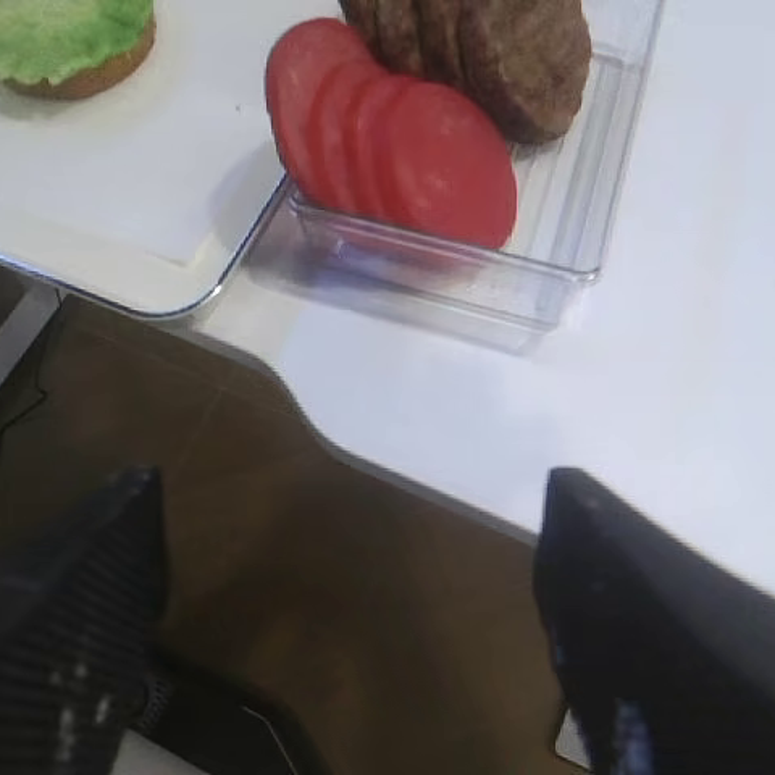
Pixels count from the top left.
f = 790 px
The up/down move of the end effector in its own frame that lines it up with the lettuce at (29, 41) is 71 millimetres up.
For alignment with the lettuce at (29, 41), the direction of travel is left.
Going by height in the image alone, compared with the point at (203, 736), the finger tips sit higher.
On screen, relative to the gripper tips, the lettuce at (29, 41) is higher.
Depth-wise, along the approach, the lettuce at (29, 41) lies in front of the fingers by 341 millimetres.
